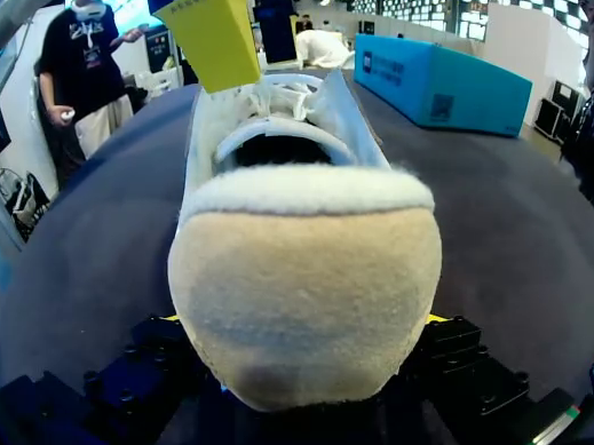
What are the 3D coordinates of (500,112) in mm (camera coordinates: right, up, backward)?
(390, 212, -302)

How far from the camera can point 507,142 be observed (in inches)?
12.54

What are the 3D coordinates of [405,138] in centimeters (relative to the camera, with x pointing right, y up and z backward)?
(15.1, 11.7, -29.8)

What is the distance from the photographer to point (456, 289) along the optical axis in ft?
0.448

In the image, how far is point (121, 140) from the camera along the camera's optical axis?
391mm

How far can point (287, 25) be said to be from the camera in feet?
0.394

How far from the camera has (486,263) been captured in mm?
147

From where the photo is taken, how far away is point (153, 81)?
10.492ft

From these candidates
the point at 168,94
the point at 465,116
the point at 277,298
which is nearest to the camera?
the point at 277,298

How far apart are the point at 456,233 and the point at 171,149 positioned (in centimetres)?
37.2

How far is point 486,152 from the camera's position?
279 millimetres

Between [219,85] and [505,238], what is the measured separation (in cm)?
24.7

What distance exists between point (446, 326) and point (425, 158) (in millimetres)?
250

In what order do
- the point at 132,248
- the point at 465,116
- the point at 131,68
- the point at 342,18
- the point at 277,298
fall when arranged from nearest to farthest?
the point at 277,298
the point at 132,248
the point at 465,116
the point at 131,68
the point at 342,18

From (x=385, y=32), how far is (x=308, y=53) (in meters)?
4.994

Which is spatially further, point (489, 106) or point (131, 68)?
point (131, 68)

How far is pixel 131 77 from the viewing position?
7.854 feet

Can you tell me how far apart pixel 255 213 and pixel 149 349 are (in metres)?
0.061

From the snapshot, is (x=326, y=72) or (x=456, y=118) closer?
(x=456, y=118)

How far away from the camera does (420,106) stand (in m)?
0.313

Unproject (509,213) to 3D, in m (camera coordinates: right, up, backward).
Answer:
(0.228, 0.009, -0.184)

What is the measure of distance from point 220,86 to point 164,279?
14.6cm

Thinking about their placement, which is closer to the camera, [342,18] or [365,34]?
[365,34]
